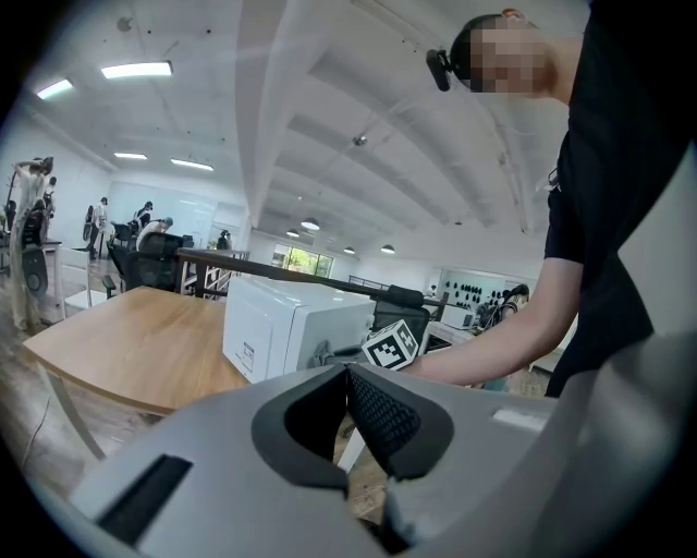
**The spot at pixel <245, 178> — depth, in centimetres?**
207.3 cm.

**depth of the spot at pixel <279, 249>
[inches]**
229.1 in.

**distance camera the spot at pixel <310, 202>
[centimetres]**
566.6 cm.

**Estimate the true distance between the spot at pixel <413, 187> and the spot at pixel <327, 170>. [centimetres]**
232.2 cm.

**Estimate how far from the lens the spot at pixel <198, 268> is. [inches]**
33.1 in.

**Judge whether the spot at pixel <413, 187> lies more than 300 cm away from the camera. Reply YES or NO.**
YES.

